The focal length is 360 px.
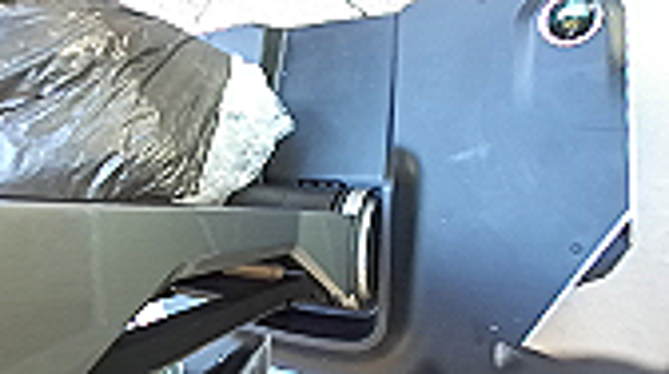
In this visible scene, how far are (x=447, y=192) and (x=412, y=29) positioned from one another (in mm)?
208

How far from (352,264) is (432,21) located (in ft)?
0.99

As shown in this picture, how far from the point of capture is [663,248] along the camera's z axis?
0.52 meters

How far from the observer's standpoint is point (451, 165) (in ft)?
1.27

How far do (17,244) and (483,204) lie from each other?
0.36 metres

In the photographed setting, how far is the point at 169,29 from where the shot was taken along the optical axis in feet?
1.04

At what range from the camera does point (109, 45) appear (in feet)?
0.90

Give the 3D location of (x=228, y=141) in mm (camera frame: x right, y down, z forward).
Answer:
(-102, -45, 351)

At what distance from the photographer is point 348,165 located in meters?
0.45

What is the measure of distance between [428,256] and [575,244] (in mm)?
134

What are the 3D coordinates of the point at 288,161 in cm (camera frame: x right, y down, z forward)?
(-6.0, -3.5, 48.6)

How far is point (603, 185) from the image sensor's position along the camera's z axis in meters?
0.33

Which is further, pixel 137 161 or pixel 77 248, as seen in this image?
pixel 137 161

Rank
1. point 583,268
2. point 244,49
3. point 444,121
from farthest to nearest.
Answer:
1. point 244,49
2. point 444,121
3. point 583,268

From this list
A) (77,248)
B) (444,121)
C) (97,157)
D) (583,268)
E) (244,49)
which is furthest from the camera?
(244,49)

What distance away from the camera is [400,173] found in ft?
1.30

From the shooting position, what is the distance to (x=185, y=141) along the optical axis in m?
0.30

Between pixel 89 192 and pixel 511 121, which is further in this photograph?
pixel 511 121

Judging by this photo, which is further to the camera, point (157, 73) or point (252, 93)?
point (252, 93)

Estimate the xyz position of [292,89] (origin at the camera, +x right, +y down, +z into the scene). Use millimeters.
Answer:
(-58, -141, 518)

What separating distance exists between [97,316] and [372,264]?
0.25 meters

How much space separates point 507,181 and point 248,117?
0.906ft

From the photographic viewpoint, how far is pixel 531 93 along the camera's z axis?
0.37 metres
